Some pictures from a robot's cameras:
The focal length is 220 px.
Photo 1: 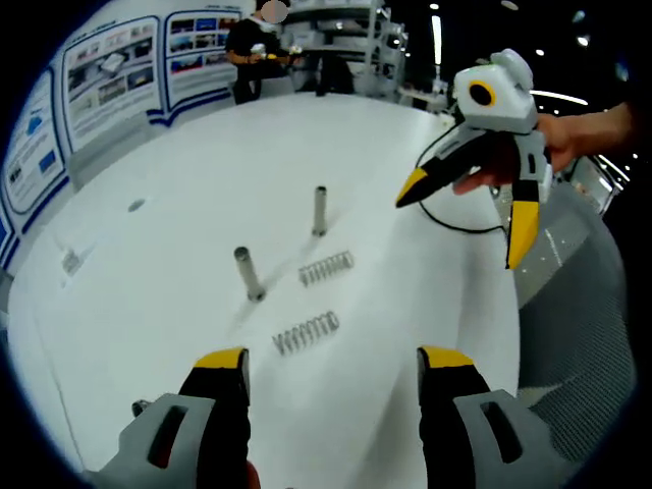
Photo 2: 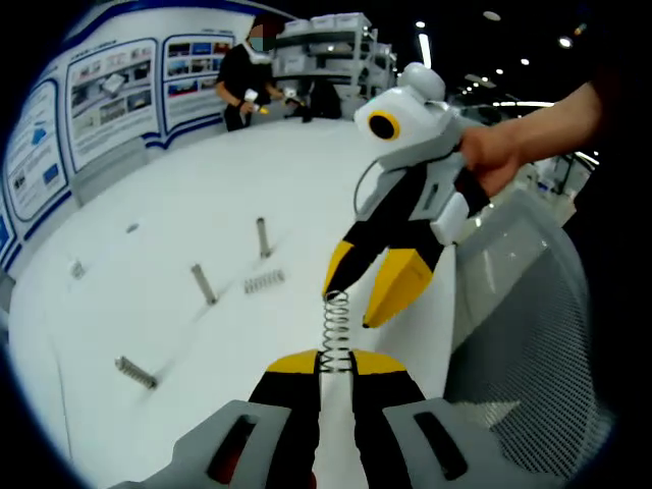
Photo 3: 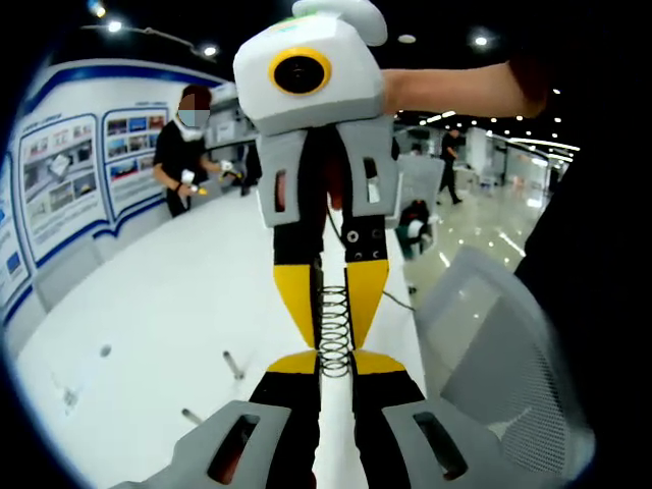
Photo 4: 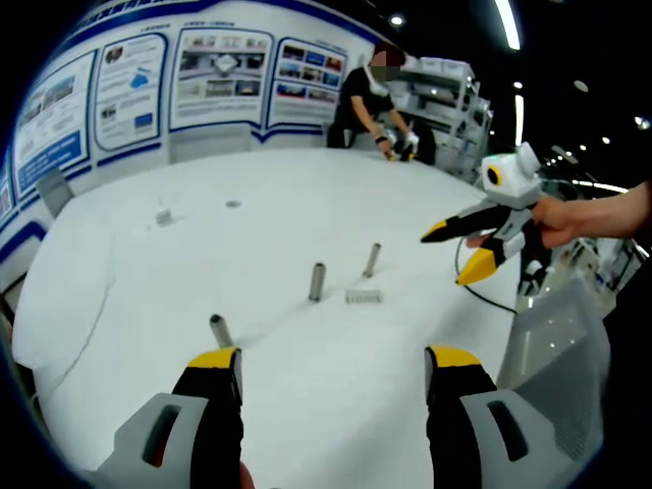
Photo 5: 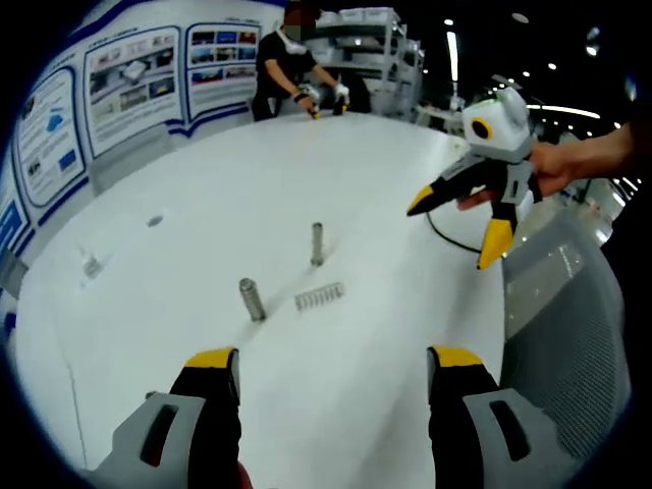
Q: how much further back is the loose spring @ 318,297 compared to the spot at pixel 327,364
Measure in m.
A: 0.055 m.
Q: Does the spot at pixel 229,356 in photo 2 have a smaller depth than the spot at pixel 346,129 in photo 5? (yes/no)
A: Yes.
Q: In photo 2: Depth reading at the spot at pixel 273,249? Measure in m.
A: 0.307 m.
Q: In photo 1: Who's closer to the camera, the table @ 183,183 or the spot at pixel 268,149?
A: The table @ 183,183.
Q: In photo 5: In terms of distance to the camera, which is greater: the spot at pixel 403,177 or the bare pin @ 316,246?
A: The spot at pixel 403,177.
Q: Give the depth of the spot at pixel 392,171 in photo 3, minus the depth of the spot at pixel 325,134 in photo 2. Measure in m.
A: -0.880 m.
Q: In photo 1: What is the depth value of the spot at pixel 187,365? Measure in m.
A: 0.130 m.
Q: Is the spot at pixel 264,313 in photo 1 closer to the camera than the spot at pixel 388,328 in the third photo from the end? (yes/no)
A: Yes.
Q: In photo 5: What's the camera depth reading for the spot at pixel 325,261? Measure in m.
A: 0.277 m.
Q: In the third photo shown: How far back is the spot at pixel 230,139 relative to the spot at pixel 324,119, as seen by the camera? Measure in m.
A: 2.066 m.
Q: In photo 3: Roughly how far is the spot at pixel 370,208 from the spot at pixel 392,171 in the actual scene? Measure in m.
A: 0.024 m.
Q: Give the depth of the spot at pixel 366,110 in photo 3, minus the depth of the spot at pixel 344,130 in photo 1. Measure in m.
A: -0.453 m.
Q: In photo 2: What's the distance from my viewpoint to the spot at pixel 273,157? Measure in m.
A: 0.644 m.
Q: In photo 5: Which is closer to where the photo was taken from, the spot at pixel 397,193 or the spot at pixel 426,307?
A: The spot at pixel 426,307.
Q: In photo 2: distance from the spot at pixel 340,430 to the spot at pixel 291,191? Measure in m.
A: 0.432 m.
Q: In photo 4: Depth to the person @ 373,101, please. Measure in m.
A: 1.213 m.
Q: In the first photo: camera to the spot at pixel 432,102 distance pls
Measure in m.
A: 4.194 m.
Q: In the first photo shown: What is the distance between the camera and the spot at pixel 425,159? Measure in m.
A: 0.455 m.
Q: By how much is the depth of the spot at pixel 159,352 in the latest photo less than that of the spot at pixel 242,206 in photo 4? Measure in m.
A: 0.304 m.
